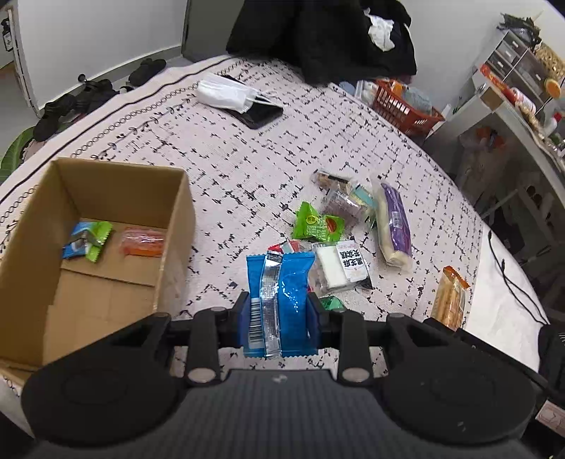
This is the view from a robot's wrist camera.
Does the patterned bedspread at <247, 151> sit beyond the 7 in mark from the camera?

yes

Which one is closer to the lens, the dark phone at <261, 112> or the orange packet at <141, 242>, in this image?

the orange packet

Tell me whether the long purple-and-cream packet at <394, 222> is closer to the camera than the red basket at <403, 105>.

yes

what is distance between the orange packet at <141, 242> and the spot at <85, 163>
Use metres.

0.100 m

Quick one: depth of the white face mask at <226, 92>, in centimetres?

37.2 cm

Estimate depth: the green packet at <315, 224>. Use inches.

12.0 in

